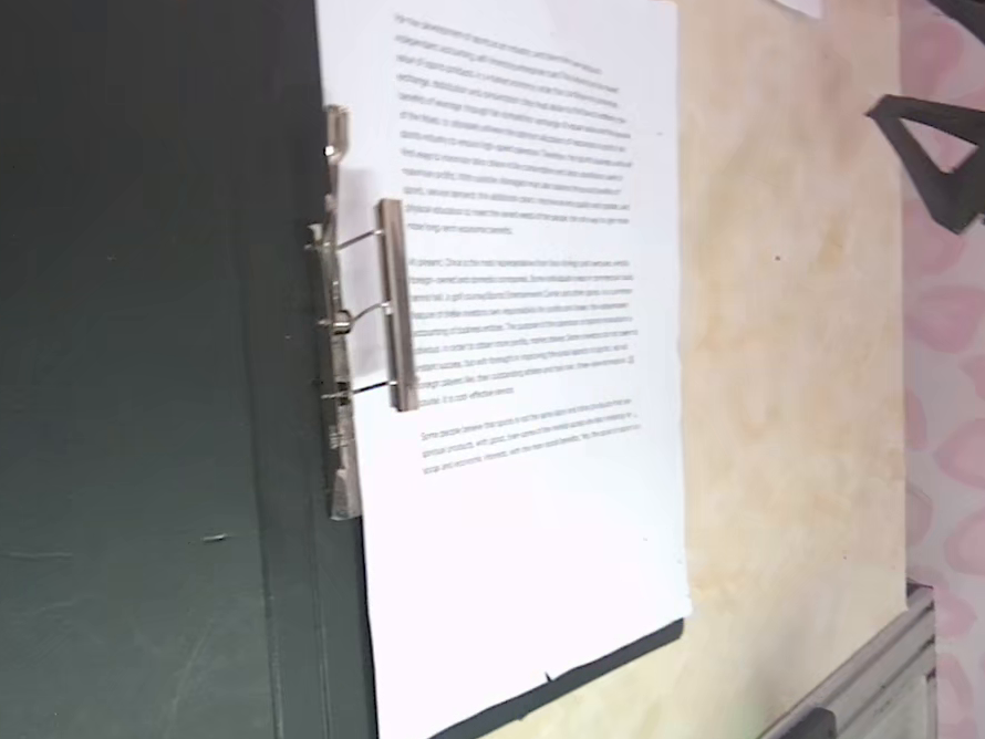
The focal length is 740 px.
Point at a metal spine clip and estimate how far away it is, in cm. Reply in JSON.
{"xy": [333, 362], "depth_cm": 26.6}
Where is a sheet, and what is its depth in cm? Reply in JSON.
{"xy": [504, 72], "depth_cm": 31.3}
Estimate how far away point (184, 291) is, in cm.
23.4
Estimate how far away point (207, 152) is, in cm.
23.7
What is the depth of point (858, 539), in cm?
55.9
